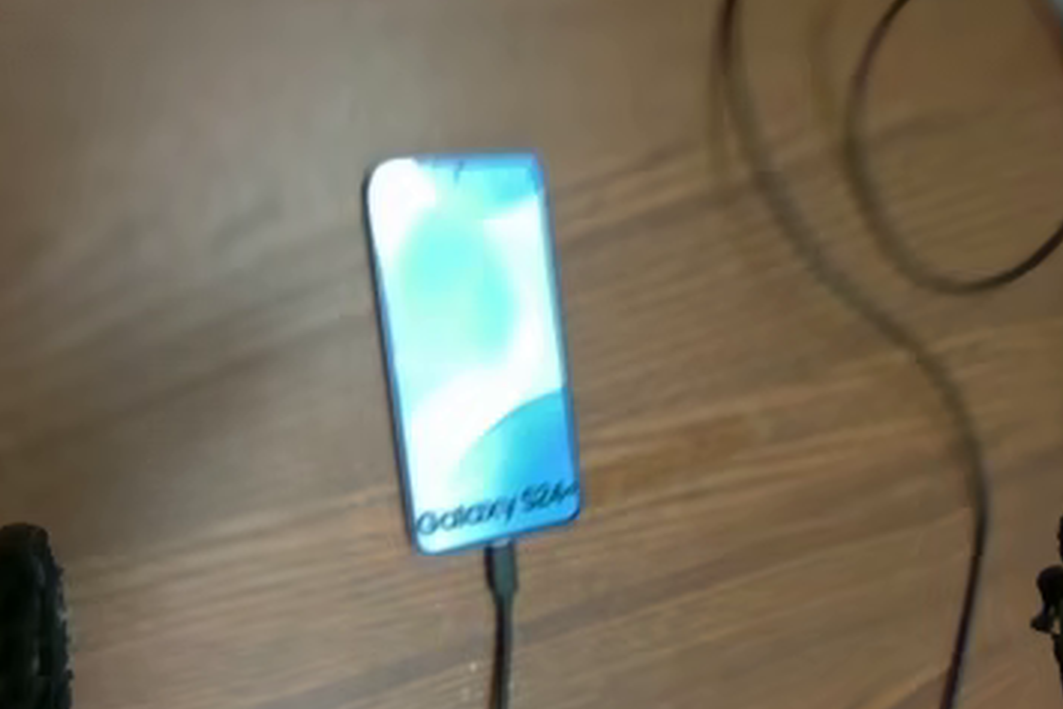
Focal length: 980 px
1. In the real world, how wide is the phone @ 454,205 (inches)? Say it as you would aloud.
Three inches.
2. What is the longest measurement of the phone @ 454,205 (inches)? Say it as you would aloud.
Six inches.
